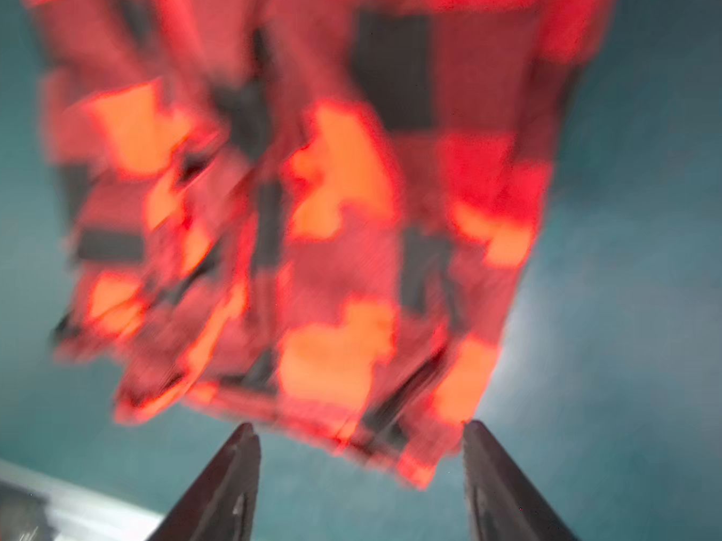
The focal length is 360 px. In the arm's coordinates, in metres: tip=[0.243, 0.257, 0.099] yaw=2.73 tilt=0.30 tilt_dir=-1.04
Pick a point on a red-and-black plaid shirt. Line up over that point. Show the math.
Red-and-black plaid shirt: pixel (330, 178)
Spot straight below the gripper: (381, 316)
Error right in the picture ≈ -0.022 m
Error up in the picture ≈ 0.056 m
Picture right, in the arm's axes = (cos(yaw), sin(yaw)) = (cos(2.73), sin(2.73)) = (-0.916, 0.400)
Picture up, in the arm's axes = (-sin(yaw), cos(yaw)) = (-0.400, -0.916)
Move = error right × picture right + error up × picture up = -0.022 × (-0.916, 0.400) + 0.056 × (-0.400, -0.916) = (-0.002, -0.060) m
Target = tip + move = (0.243, 0.257) + (-0.002, -0.060) = (0.241, 0.197) m
Length of the move = √((-0.002)² + (-0.060)²) = 0.060 m
Lined up to begin with (within 0.02 m)? 0.060 ≥ 0.02, so no
